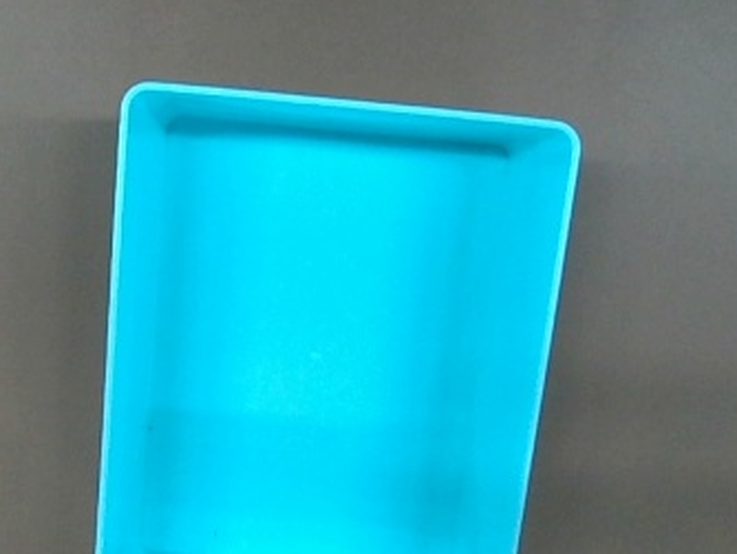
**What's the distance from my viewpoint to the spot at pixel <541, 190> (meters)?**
Looks like 0.497 meters.

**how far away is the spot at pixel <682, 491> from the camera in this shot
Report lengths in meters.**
That's 0.597 meters.

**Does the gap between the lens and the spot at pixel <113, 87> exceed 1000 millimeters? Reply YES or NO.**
NO

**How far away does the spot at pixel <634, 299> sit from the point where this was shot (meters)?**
It's 0.578 meters away.

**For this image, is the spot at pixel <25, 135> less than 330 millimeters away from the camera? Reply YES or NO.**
NO

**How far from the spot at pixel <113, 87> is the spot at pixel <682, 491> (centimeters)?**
Estimated: 46.2 centimeters.

